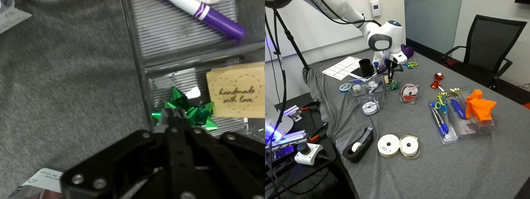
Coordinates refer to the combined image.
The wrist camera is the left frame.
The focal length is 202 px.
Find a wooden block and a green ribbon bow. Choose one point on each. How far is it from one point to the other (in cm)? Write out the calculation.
Wooden block: pixel (239, 93), depth ≈ 19.6 cm
Green ribbon bow: pixel (201, 114), depth ≈ 20.8 cm
Difference in the image plane ≈ 4.0 cm
Depth difference = 20.8 - 19.6 = 1.2 cm
Total distance = sqrt(difference in the image plane^2 + depth difference^2) = sqrt(4.0^2 + 1.2^2) = 4.2 cm
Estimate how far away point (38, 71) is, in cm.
22.1
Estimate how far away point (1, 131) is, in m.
0.233
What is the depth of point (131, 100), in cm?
23.3
